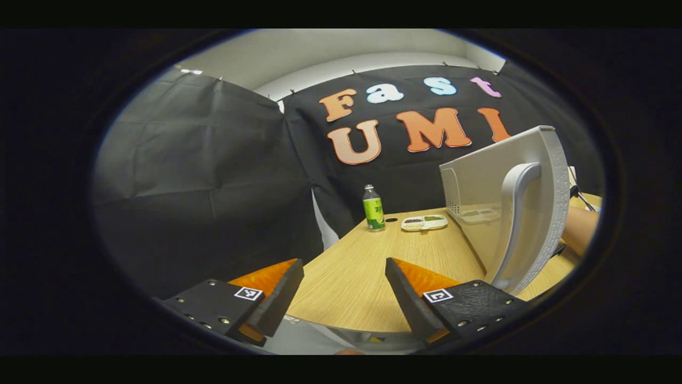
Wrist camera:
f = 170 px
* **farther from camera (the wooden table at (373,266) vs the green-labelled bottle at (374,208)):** green-labelled bottle
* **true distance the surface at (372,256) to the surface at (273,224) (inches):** 22.3
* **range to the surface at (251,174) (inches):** 28.5
